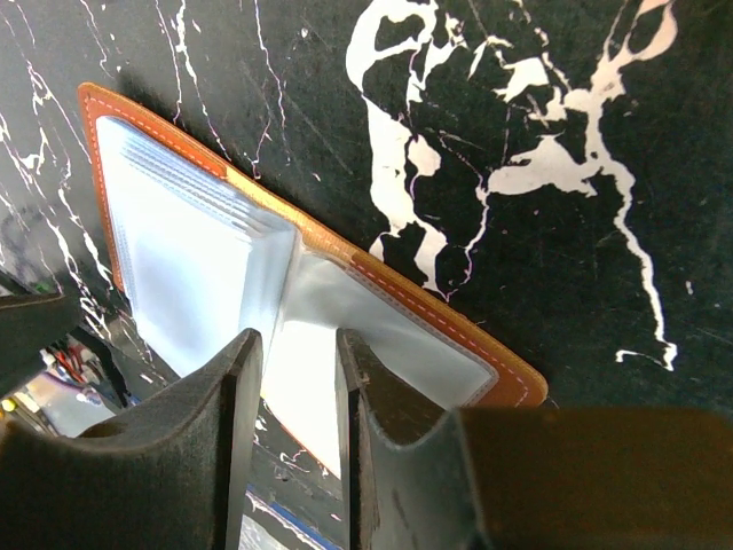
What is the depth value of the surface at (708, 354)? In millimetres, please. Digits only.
97
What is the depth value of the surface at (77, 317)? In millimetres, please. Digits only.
178
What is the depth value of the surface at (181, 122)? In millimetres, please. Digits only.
141
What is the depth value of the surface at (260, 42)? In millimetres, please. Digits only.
111
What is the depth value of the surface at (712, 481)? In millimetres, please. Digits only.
33
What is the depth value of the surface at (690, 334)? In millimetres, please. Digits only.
97
